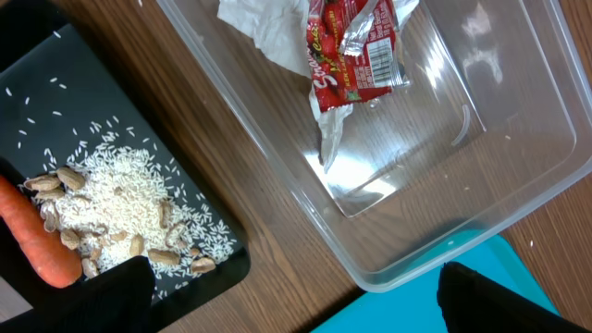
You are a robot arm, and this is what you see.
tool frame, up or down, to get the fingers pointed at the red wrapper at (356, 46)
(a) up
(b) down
a
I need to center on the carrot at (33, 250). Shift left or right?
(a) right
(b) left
b
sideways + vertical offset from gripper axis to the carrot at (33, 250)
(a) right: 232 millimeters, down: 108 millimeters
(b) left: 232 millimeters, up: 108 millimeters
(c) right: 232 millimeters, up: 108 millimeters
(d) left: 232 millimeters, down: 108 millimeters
d
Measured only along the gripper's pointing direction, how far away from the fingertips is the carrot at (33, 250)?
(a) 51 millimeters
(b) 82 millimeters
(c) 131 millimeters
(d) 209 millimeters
c
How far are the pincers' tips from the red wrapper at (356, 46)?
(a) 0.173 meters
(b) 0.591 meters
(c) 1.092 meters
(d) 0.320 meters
a
